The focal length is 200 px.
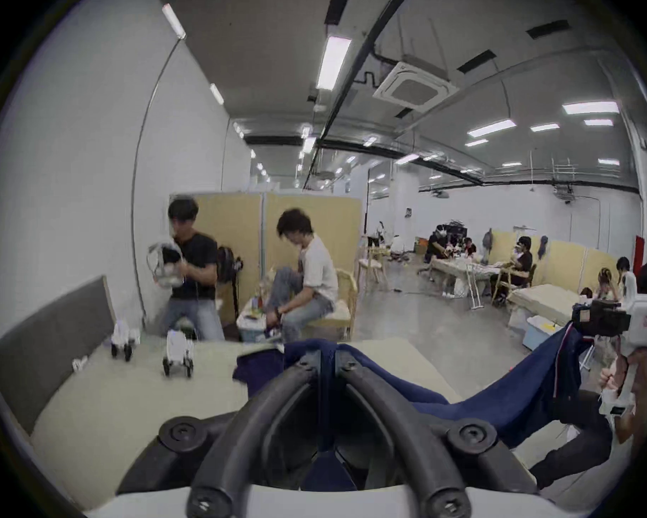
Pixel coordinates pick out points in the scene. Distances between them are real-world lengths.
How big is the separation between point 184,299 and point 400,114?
7.95m

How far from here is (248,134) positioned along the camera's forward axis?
5.46 m

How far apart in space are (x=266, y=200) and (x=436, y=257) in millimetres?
3978

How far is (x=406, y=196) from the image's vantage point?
730.3 centimetres

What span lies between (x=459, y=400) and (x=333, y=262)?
165.5 centimetres

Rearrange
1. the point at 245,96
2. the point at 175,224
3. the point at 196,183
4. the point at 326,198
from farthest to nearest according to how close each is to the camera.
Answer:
the point at 245,96
the point at 196,183
the point at 326,198
the point at 175,224

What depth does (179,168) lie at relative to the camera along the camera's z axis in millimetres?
1753

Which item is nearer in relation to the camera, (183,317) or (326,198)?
(183,317)

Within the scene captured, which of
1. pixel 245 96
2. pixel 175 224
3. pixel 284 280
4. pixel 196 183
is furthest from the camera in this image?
pixel 245 96

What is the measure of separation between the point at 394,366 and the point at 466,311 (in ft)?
8.16

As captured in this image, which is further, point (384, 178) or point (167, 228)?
point (384, 178)

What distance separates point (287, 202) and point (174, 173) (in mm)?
1336

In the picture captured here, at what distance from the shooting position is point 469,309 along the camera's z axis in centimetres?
262.2

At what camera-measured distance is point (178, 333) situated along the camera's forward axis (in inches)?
30.62

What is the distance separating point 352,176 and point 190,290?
282.46 inches

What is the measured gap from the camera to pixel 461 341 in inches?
70.89

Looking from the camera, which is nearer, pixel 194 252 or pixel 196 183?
pixel 194 252

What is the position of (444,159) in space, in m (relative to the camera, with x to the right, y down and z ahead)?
(4.963, -4.165, 6.710)

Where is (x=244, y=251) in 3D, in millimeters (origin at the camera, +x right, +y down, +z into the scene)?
(-786, -82, 1912)

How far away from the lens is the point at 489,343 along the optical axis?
167.8cm

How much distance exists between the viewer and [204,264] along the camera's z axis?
4.088 feet

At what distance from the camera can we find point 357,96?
5047 millimetres

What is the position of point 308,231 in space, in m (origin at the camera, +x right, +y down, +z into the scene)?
(-0.115, -0.209, 1.519)
